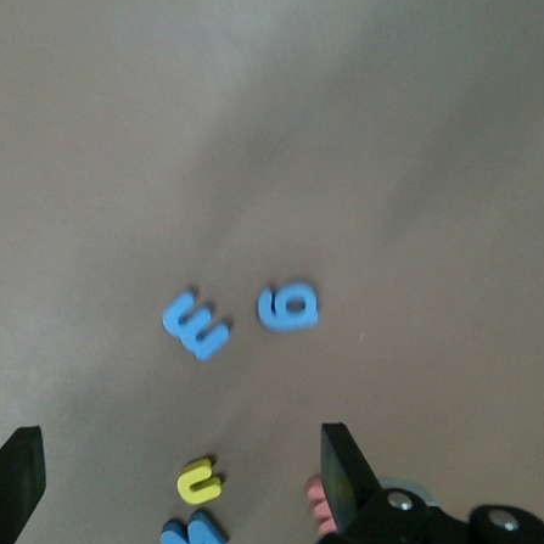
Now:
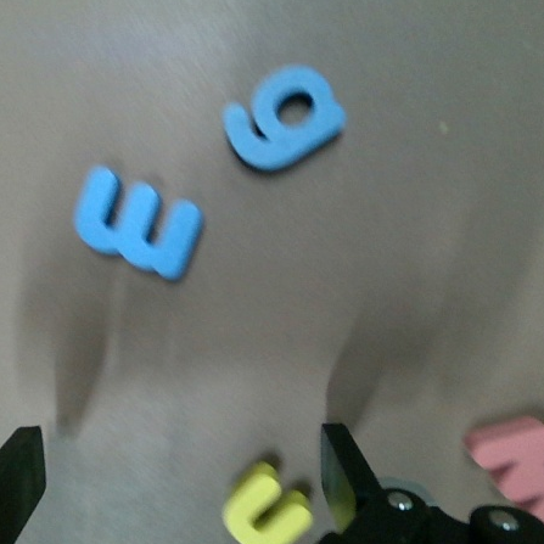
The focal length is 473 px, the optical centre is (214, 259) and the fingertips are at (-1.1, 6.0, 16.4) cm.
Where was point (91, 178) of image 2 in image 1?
[181, 298]
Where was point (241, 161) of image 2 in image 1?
[259, 320]
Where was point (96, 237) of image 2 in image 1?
[171, 327]
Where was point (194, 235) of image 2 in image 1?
[221, 344]
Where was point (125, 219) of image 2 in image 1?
[190, 324]
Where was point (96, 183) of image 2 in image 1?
[182, 301]
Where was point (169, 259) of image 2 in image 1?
[204, 351]
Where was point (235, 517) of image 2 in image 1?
[182, 482]
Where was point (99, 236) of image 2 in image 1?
[172, 327]
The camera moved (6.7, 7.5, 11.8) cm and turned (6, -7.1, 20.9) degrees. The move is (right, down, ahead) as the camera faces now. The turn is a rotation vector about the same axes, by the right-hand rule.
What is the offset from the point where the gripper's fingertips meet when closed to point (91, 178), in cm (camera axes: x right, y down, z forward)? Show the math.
Same point in image 1: (181, 298)
Lens distortion: small
Corrected for the turn = (181, 298) rotated by (-6, 7.1, -20.9) degrees = (264, 346)
Parallax in x = 264 - 91 = 173 px
Pixels from centre = 264 - 214 = 50 px
Depth = (focal length * move right - pixels from centre * move ahead) / parallax = (473 * 6.7 - 50 * 11.8) / 173 = (3169.1 - 590) / 173 = 2579.1 / 173 = 14.9 cm
Right of the camera = (x - centre x) * depth / focal length = (91 - 214) * 14.9 / 473 = -3.9 cm
Down from the camera = (y - centre y) * depth / focal length = (178 - 259) * 14.9 / 473 = -2.6 cm
Offset = (right, down, depth) - fingertips = (-3.9, -2.6, 14.9) - (-1.1, 6.0, 16.4) = (-2.8, -8.6, -1.5) cm
Is that point where the fingertips would close? no
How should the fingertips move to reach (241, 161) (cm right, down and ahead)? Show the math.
Same point in image 1: (259, 320)
Lens distortion: small
Corrected for the turn = (259, 320) rotated by (-6, 7.1, -20.9) degrees = (348, 340)
Parallax in y = 340 - 161 = 179 px
Pixels from centre = 340 - 259 = 81 px
Depth = (focal length * move down - pixels from centre * move ahead) / parallax = (473 * 7.5 - 81 * 11.8) / 179 = (3547.5 - 955.8) / 179 = 2591.7 / 179 = 14.5 cm
Right of the camera = (x - centre x) * depth / focal length = (241 - 214) * 14.5 / 473 = 0.8 cm
Down from the camera = (y - centre y) * depth / focal length = (161 - 259) * 14.5 / 473 = -3.0 cm
Offset = (right, down, depth) - fingertips = (0.8, -3.0, 14.5) - (-1.1, 6.0, 16.4) = (1.9, -9.0, -1.9) cm
Is that point where the fingertips would close? no
